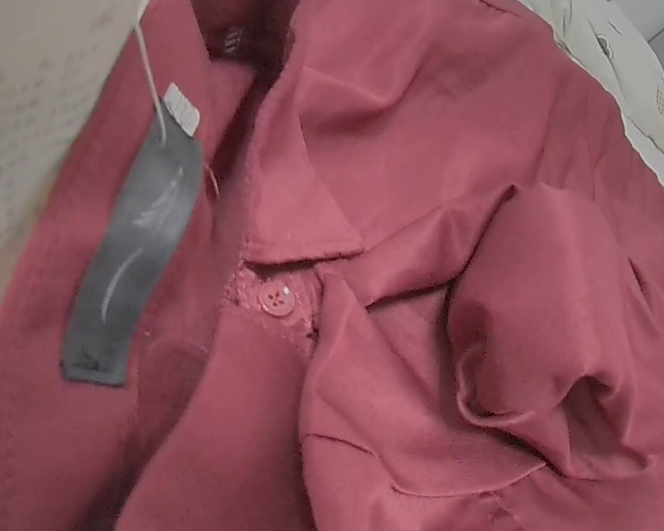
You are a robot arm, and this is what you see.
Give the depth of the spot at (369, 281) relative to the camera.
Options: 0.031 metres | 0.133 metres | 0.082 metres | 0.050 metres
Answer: 0.133 metres
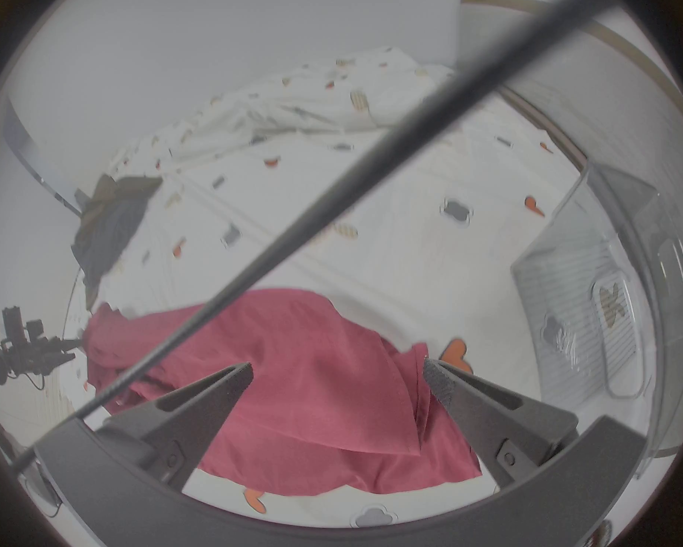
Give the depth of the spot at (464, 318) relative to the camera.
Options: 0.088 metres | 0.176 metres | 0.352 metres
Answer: 0.176 metres
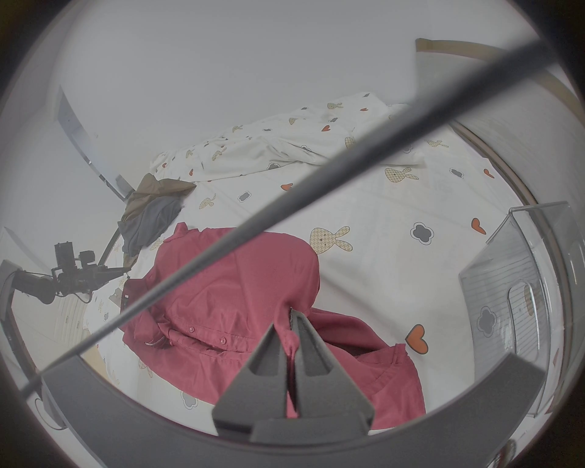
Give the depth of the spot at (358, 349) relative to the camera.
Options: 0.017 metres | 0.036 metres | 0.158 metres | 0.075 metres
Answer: 0.158 metres
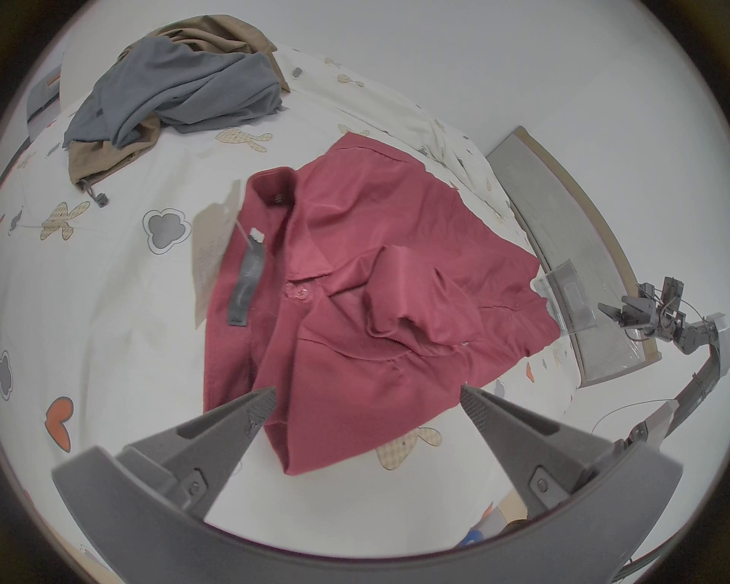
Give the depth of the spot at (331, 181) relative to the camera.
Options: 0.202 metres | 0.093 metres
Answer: 0.202 metres
